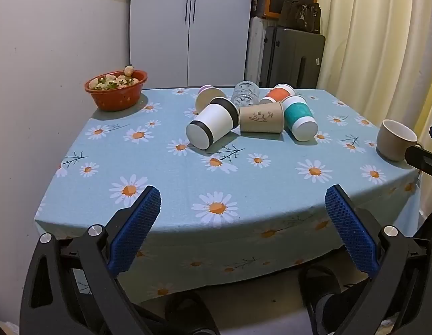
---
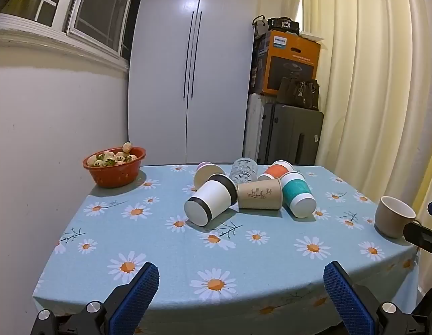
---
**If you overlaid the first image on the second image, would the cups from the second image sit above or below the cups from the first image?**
below

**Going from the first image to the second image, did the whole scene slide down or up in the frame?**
down

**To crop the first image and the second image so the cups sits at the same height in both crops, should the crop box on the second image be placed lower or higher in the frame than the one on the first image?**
lower

